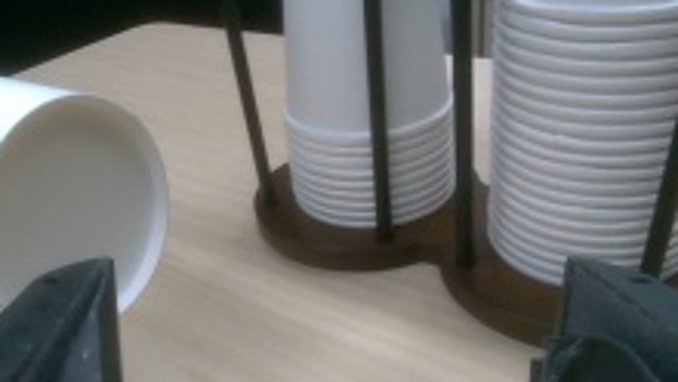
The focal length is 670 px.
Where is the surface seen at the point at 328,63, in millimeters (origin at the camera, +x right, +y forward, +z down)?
(-5, 267, -49)

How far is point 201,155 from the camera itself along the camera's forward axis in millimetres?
406

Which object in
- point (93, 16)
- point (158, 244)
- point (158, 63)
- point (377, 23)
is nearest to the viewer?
point (158, 244)

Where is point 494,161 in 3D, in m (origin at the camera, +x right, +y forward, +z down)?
(0.057, 0.260, -0.010)

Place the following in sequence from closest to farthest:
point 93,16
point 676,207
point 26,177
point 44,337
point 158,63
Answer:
point 44,337, point 26,177, point 676,207, point 158,63, point 93,16

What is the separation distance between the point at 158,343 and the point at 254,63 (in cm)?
32.9

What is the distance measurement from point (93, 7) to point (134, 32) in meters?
0.709

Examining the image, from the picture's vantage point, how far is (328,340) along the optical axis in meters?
0.254

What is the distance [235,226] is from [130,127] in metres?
0.182

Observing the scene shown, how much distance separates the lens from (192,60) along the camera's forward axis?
56.8 cm

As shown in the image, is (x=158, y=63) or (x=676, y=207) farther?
(x=158, y=63)

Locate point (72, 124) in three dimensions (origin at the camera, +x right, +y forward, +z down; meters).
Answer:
(-0.058, 0.142, -0.014)

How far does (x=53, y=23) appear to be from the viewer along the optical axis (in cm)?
123.6

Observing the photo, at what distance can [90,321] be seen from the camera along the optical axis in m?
0.082

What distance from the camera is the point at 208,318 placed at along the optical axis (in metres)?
0.271

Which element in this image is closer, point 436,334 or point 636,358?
point 636,358

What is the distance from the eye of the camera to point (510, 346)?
24.4 centimetres

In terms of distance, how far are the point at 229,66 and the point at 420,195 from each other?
29.4cm

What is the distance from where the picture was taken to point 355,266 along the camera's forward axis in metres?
0.289

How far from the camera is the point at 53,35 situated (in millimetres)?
1242

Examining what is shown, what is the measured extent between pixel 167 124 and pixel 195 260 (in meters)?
0.169

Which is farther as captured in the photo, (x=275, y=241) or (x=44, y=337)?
(x=275, y=241)

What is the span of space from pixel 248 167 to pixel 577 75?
215mm
